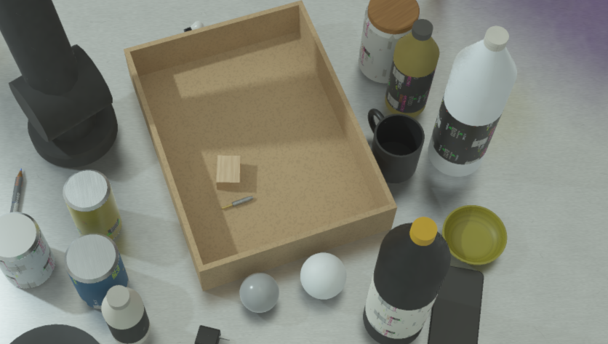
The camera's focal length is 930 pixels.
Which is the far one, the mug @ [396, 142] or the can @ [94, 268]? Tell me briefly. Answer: The mug is the farther one.
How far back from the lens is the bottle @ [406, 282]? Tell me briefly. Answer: Somewhere near 1.12 m.
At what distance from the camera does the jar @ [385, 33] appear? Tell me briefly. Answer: It's about 1.42 m away.
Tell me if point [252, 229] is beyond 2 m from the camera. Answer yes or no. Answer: No
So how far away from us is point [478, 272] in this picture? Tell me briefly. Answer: Point [478, 272] sits about 1.38 m away.
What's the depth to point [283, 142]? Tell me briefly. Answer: 1.48 m or so.
